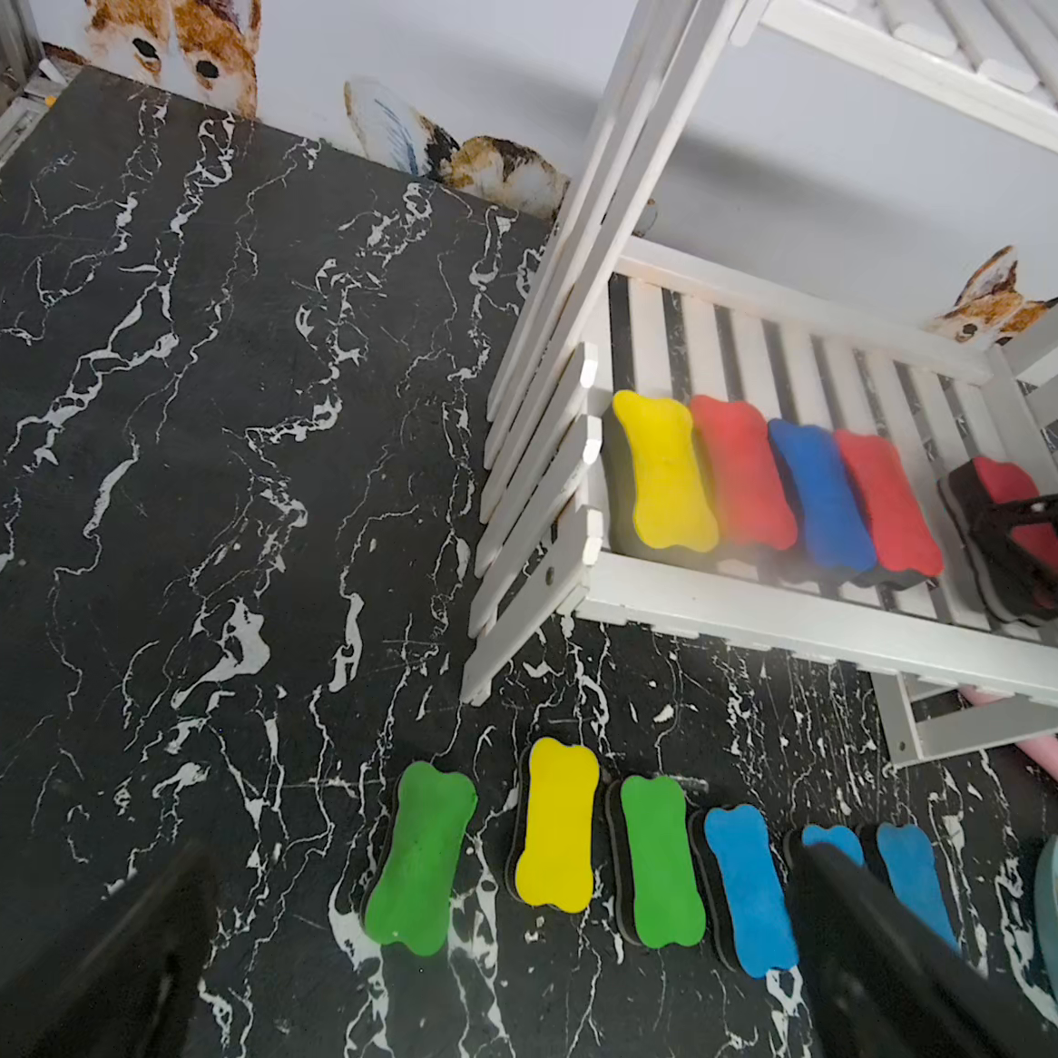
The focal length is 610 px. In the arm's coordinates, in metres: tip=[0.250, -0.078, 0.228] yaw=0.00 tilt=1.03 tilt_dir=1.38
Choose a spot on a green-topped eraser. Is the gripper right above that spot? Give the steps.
Green-topped eraser: at (436, 796)
Where the gripper would land: (365, 904)
Error right in the image ≈ 0.029 m
Error up in the image ≈ 0.042 m
Image right, in the arm's axes = (cos(yaw), sin(yaw)) = (cos(0.00), sin(0.00)) = (1.000, 0.000)
Image up, in the arm's axes = (-sin(yaw), cos(yaw)) = (0.000, 1.000)
Move = error right × image right + error up × image up = 0.029 × (1.000, 0.000) + 0.042 × (0.000, 1.000) = (0.029, 0.042) m
New position = tip + move = (0.250, -0.078) + (0.029, 0.042) = (0.279, -0.036) m
Length of the move = √(0.029² + 0.042²) = 0.051 m
Lined up (within 0.02 m)? 0.051 ≥ 0.02, so no
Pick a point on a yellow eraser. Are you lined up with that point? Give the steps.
Yellow eraser: at (552, 875)
Where the gripper would land: (365, 904)
Error right in the image ≈ 0.087 m
Error up in the image ≈ 0.011 m
Image right, in the arm's axes = (cos(yaw), sin(yaw)) = (cos(0.00), sin(0.00)) = (1.000, 0.000)
Image up, in the arm's axes = (-sin(yaw), cos(yaw)) = (0.000, 1.000)
Move = error right × image right + error up × image up = 0.087 × (1.000, 0.000) + 0.011 × (0.000, 1.000) = (0.087, 0.011) m
New position = tip + move = (0.250, -0.078) + (0.087, 0.011) = (0.337, -0.067) m
Length of the move = √(0.087² + 0.011²) = 0.088 m
Lined up (within 0.02 m)? 0.088 ≥ 0.02, so no
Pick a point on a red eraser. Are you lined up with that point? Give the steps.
Red eraser: at (757, 519)
Where the gripper would land: (365, 904)
Error right in the image ≈ 0.127 m
Error up in the image ≈ 0.123 m
Image right, in the arm's axes = (cos(yaw), sin(yaw)) = (cos(0.00), sin(0.00)) = (1.000, 0.000)
Image up, in the arm's axes = (-sin(yaw), cos(yaw)) = (0.000, 1.000)
Move = error right × image right + error up × image up = 0.127 × (1.000, 0.000) + 0.123 × (0.000, 1.000) = (0.127, 0.123) m
New position = tip + move = (0.250, -0.078) + (0.127, 0.123) = (0.377, 0.045) m
Length of the move = √(0.127² + 0.123²) = 0.177 m
Lined up (within 0.02 m)? 0.177 ≥ 0.02, so no
